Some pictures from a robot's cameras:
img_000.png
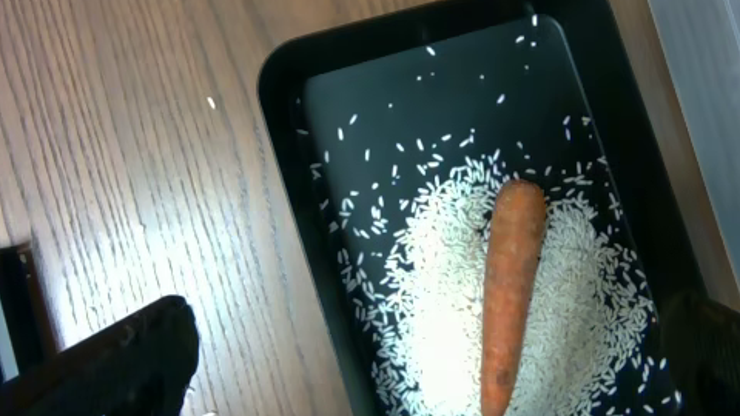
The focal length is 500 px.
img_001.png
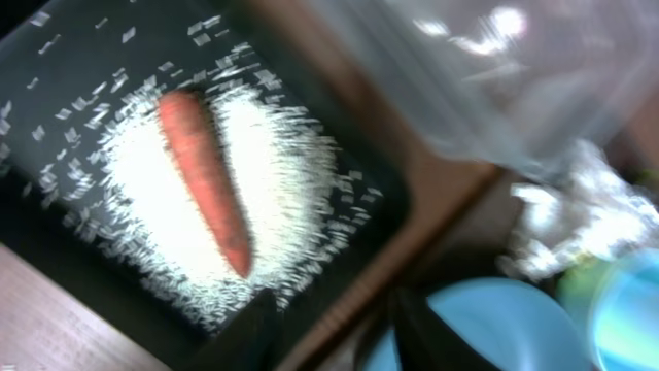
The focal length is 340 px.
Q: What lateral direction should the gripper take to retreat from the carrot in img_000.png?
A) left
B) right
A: A)
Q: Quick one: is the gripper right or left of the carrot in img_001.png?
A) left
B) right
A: B)
